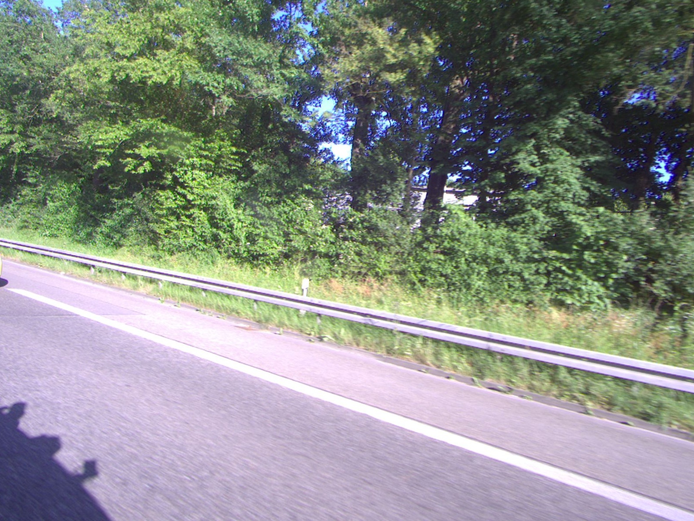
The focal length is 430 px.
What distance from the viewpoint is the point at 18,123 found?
24.1 meters

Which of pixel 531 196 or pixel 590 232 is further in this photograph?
pixel 531 196

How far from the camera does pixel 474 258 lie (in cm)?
1153

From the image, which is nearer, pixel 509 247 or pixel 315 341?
pixel 315 341

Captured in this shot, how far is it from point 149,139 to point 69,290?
23.0 ft

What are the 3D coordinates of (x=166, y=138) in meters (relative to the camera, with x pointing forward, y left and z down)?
(16.58, 6.82, -4.43)

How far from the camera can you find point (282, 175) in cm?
1843

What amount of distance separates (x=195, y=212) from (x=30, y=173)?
15825 millimetres

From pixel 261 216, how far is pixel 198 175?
329 cm

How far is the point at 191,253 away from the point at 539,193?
13655 millimetres

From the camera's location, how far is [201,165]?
57.4 feet

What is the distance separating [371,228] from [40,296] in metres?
8.66

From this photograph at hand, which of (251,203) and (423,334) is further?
(251,203)

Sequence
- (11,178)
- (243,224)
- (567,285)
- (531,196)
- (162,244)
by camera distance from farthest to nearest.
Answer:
(11,178) > (162,244) > (243,224) > (531,196) > (567,285)

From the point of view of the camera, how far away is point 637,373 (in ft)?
20.2

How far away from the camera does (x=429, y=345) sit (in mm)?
8035

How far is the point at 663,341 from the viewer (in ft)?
28.4

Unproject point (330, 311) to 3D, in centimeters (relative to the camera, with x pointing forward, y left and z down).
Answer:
(925, 36, 107)

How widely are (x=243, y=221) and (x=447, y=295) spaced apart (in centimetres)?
851

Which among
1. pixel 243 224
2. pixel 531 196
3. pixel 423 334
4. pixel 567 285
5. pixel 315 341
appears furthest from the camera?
pixel 243 224

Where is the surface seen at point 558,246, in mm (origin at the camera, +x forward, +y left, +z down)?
(11135, -5581, -349)

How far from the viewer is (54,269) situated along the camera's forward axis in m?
16.0

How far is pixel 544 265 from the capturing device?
10566 millimetres
